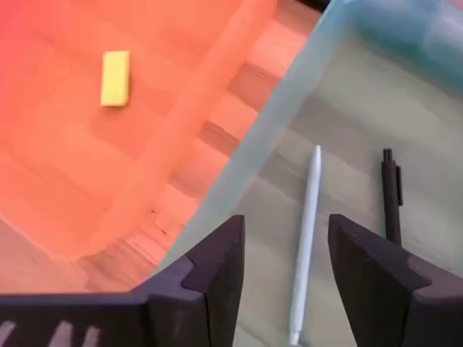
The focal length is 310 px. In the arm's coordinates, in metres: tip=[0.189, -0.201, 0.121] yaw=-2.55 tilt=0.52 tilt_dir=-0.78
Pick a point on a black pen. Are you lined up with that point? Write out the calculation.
Black pen: at (390, 196)
Going straight down, the gripper lands at: (295, 224)
Offset right in the picture ≈ 0.070 m
Offset up in the picture ≈ 0.020 m
Picture right, in the arm's axes = (cos(yaw), sin(yaw)) = (cos(-2.55), sin(-2.55)) = (-0.830, -0.558)
Picture up, in the arm's axes = (-sin(yaw), cos(yaw)) = (0.558, -0.830)
Move = offset right · picture right + offset up · picture up = 0.070 · (-0.830, -0.558) + 0.020 · (0.558, -0.830) = (-0.047, -0.056) m
Target = tip + move = (0.189, -0.201) + (-0.047, -0.056) = (0.142, -0.257) m
Length of the move = √((-0.047)² + (-0.056)²) = 0.073 m
Lined up (within 0.02 m)? 0.073 ≥ 0.02, so no
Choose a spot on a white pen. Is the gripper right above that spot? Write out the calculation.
White pen: at (305, 242)
Going straight down, the gripper lands at: (295, 224)
Offset right in the picture ≈ 0.008 m
Offset up in the picture ≈ -0.014 m
Picture right, in the arm's axes = (cos(yaw), sin(yaw)) = (cos(-2.55), sin(-2.55)) = (-0.830, -0.558)
Picture up, in the arm's axes = (-sin(yaw), cos(yaw)) = (0.558, -0.830)
Move = offset right · picture right + offset up · picture up = 0.008 · (-0.830, -0.558) + (-0.014) · (0.558, -0.830) = (-0.014, 0.007) m
Target = tip + move = (0.189, -0.201) + (-0.014, 0.007) = (0.175, -0.194) m
Length of the move = √((-0.014)² + 0.007²) = 0.016 m
Lined up (within 0.02 m)? 0.016 < 0.02, so yes
